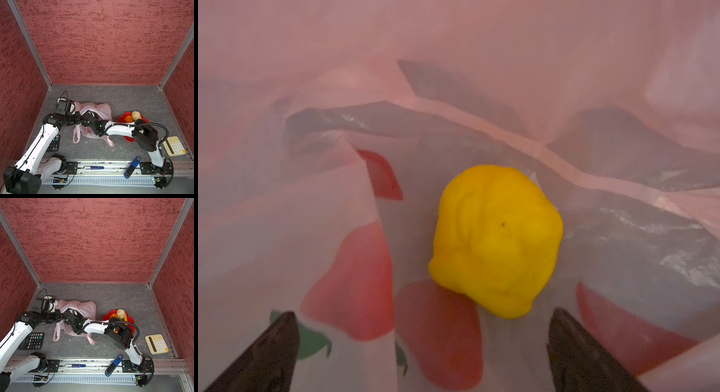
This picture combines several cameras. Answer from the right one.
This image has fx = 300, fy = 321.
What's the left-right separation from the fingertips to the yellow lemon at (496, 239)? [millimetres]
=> 37 mm to the right.
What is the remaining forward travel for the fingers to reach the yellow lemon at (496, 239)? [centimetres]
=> 4.7 cm.
